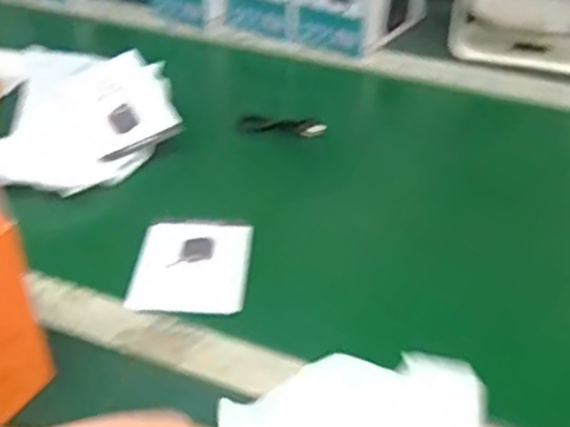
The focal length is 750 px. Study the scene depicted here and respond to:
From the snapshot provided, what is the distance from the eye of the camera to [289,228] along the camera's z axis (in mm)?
794

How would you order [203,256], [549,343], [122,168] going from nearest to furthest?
[203,256], [122,168], [549,343]

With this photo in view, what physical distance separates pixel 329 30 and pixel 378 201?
0.642ft

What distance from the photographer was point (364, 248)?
0.79 metres

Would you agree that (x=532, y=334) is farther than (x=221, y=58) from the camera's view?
No

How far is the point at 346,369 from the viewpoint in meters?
0.39

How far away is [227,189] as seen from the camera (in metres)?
0.81

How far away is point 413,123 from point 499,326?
8.79 inches

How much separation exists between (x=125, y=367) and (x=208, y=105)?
46.1 cm

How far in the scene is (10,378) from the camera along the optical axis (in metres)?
0.39

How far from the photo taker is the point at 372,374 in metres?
0.38

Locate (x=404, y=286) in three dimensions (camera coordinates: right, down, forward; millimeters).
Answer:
(123, 75, 774)

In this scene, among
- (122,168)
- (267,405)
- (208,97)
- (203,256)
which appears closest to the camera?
(267,405)

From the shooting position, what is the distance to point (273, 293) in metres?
0.79

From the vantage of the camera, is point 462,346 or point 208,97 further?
point 208,97

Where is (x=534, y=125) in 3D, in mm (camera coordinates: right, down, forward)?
(246, -87, 744)

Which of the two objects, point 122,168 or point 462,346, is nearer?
point 122,168

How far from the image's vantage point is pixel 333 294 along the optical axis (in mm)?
782

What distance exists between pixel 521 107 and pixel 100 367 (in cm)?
50.0

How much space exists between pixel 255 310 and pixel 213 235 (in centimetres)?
24.3

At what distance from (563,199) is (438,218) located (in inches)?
4.82

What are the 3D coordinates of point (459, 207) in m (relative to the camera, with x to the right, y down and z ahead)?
(0.178, -0.007, 0.767)

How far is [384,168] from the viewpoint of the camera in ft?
2.58
